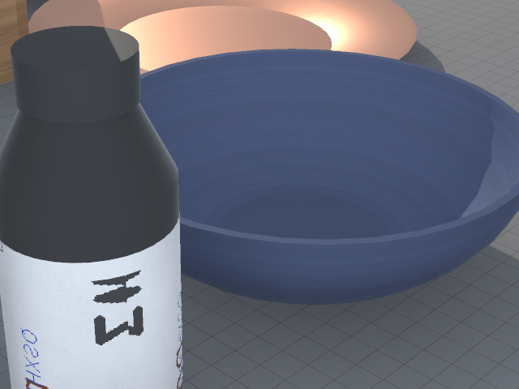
Prompt: For this image, determine the depth of the bowl @ <331, 171>. I need it in centimeters. No need to be exact. Number only.
Response: 43

Prompt: is the bottle @ <87, 220> nearer to camera compared to point <485, 325>
Reply YES or NO.
Response: YES

Prompt: Quick one: depth of point <46, 206>, in centimeters? No need to be exact. Number only.
Response: 25

Prompt: How far away does point <0, 179> sit from the point where this was shot, in centimeters? No need to be exact. Number only.
Response: 25

